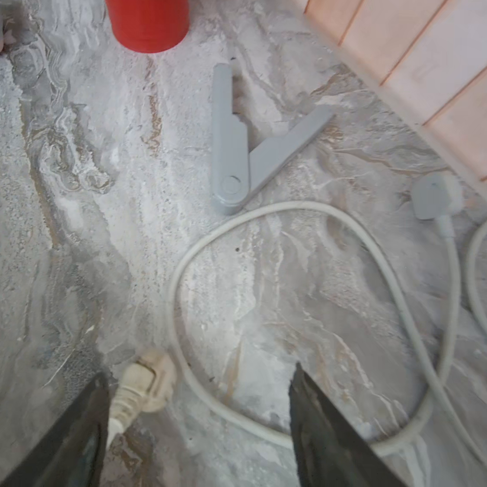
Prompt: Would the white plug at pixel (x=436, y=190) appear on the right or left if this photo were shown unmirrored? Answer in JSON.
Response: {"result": "right"}

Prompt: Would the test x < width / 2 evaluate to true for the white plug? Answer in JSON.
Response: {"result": "no"}

